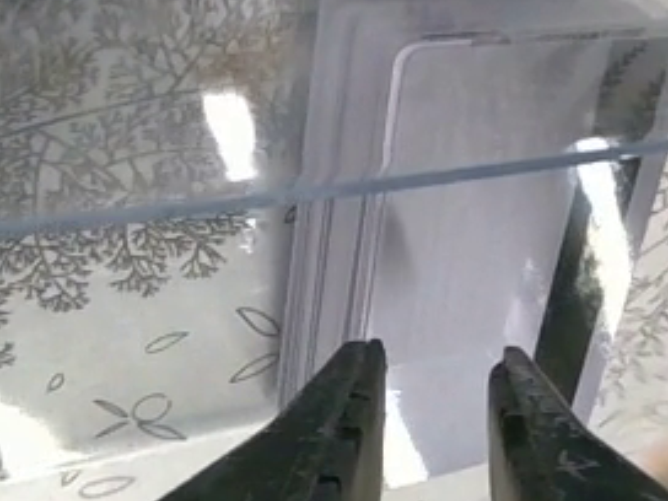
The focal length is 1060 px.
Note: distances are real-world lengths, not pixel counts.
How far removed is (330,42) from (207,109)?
2.2cm

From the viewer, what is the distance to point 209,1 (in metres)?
0.16

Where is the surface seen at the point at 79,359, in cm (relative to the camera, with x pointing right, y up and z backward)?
(-4.3, -1.9, -18.6)

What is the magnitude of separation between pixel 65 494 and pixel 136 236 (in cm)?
5.6

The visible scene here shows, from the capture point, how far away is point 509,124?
155 millimetres

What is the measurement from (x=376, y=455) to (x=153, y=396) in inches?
3.03

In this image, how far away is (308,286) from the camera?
0.641 feet

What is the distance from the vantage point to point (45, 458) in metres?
0.20

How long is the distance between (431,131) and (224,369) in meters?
0.07

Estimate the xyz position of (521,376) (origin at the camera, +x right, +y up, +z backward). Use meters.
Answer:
(0.023, -0.015, -0.126)

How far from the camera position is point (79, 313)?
18.1 centimetres

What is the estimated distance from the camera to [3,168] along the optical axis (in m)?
0.16

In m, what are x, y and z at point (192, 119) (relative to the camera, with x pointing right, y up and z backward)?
(-0.022, 0.021, -0.169)

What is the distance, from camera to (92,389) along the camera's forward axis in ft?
0.62

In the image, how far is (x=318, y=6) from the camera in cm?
16.7

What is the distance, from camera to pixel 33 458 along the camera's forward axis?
19.4 cm
